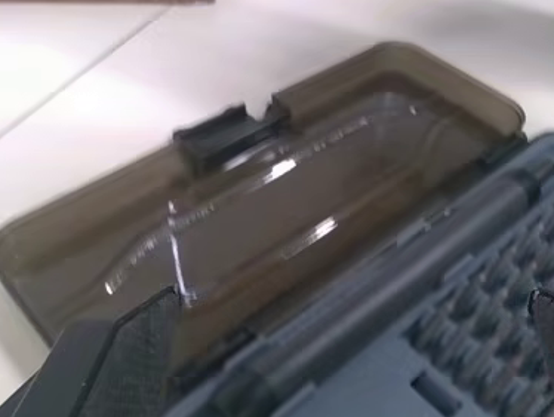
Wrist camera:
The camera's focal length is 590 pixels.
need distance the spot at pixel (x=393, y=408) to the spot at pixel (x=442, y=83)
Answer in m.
0.172
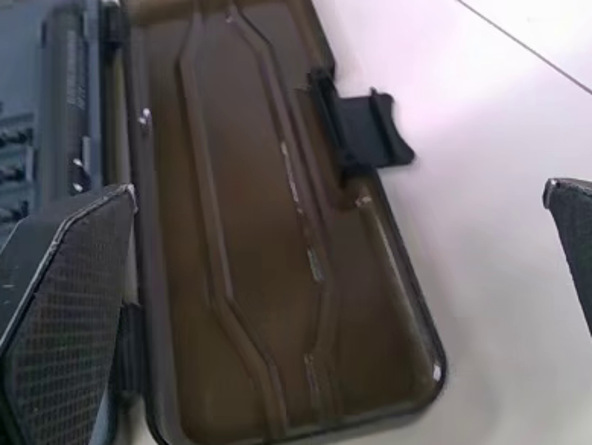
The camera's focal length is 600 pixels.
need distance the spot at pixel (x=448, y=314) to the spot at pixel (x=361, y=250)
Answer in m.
0.032
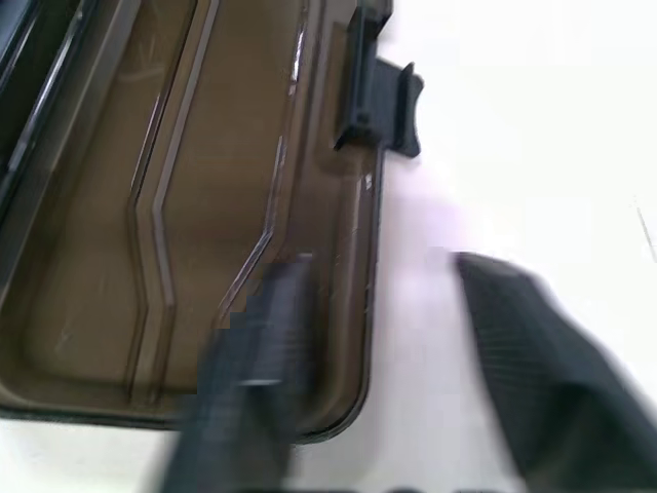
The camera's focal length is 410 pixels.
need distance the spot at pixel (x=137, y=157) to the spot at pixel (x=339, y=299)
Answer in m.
0.061
